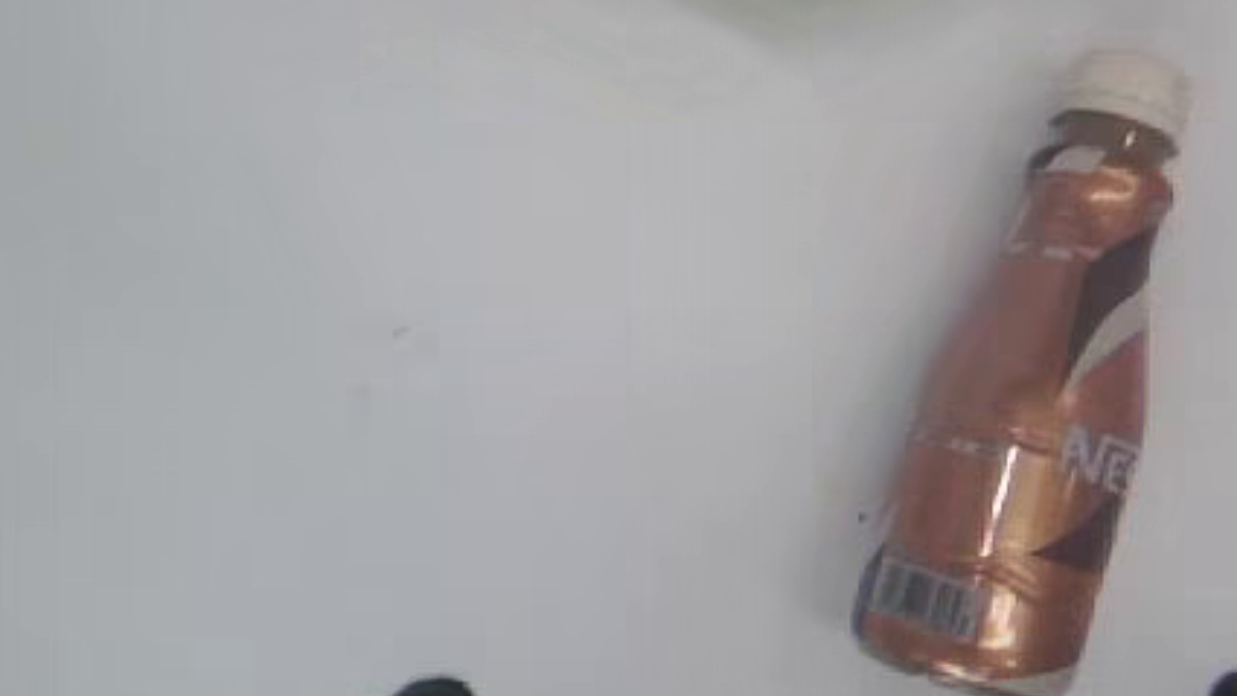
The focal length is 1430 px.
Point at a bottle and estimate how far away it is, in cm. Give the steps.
Pixel: (976, 595)
Opposite edges: (949, 685), (1151, 59)
Span in the image = sqrt((1151 - 949)^2 + (685 - 59)^2) = 658 px
Physical span ≈ 16.1 cm
Distance = focal length * physical span / span in the image = 1430 * 16.1 / 658 = 35.0 cm
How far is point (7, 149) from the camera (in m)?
0.38
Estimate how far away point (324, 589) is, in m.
0.38
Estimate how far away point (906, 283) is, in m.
0.39
